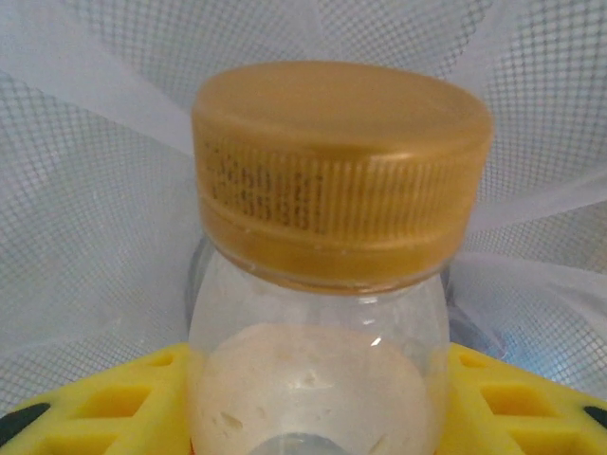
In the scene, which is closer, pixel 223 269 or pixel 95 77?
pixel 223 269

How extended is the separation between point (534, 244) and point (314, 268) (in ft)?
0.462

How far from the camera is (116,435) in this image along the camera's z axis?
0.056 m

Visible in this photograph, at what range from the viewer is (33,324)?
0.149 meters

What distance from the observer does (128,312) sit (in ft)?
0.685

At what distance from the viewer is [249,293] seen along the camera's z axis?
0.224ft

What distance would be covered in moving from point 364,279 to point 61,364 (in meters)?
0.163

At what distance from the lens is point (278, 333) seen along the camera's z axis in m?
0.066

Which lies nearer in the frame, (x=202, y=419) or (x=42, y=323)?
(x=202, y=419)

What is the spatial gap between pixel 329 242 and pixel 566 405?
0.160 feet

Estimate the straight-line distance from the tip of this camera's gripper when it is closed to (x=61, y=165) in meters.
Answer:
0.112

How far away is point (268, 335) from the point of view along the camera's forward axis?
66mm

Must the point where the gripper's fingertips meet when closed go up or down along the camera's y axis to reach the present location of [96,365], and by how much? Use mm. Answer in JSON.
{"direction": "down", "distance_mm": 33}

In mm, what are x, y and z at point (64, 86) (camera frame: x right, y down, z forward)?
(-73, -42, 109)

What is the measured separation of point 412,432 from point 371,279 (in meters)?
0.027

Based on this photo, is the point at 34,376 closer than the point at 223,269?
No

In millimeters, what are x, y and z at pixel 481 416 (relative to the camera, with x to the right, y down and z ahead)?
(28, 30, 59)

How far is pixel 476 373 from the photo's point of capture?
7.4 cm

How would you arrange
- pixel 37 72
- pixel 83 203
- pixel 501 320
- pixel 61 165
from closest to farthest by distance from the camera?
1. pixel 37 72
2. pixel 61 165
3. pixel 83 203
4. pixel 501 320

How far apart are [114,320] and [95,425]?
158mm

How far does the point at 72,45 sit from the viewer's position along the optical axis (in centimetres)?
10.1

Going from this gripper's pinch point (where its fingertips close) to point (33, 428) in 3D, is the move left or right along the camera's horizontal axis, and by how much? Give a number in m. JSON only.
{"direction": "left", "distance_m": 0.043}

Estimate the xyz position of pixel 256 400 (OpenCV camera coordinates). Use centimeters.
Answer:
(-0.9, 2.9, 6.3)

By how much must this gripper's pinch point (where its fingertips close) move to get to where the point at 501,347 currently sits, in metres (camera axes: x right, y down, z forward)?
(0.107, 0.032, 0.114)

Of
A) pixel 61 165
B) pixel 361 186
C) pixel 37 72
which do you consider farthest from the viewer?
pixel 61 165

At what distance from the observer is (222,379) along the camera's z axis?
0.064 metres
